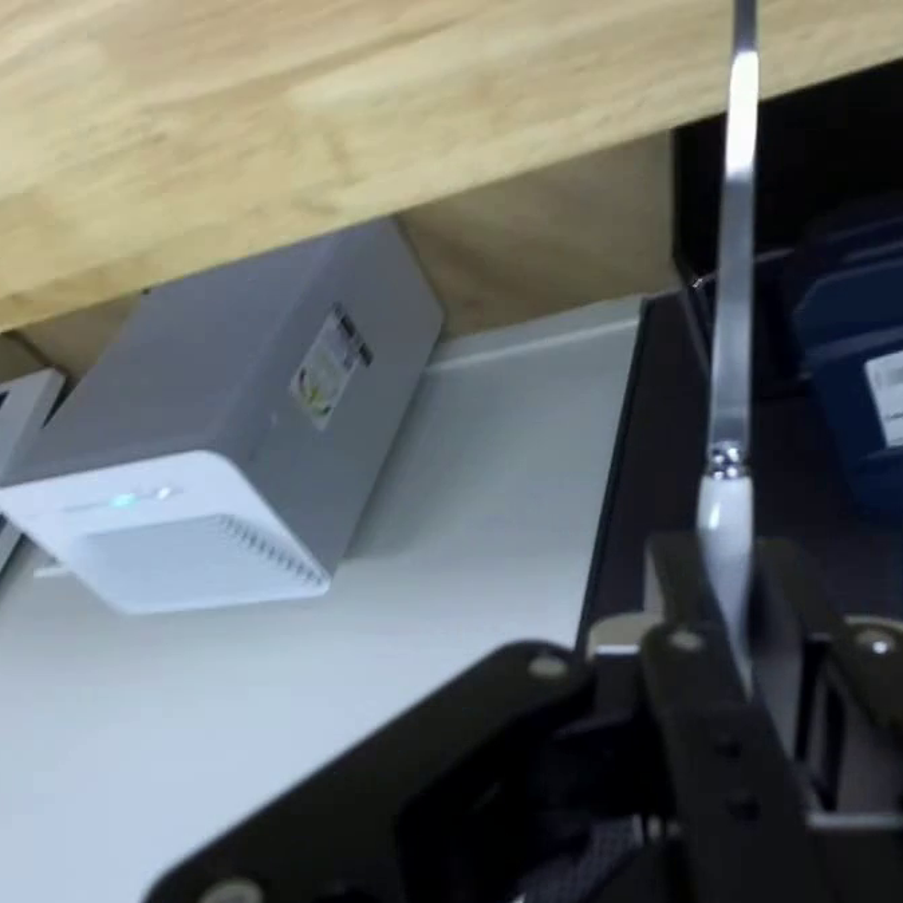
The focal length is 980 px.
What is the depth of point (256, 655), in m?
1.182
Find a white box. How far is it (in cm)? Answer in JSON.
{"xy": [188, 487], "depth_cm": 102.7}
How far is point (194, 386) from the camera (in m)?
1.072
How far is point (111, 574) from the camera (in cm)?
119.5
